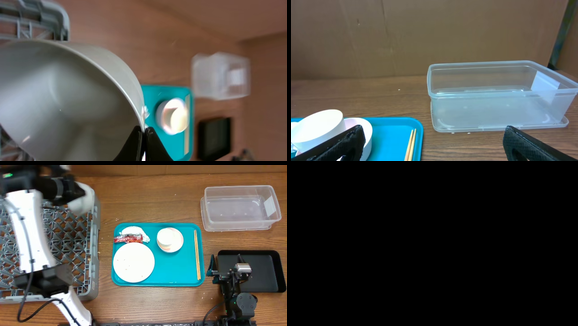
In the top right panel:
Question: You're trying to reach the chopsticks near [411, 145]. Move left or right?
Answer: For the chopsticks near [411, 145], it's left.

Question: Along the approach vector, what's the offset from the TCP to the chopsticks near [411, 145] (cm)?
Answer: 14.5 cm from the fingertips.

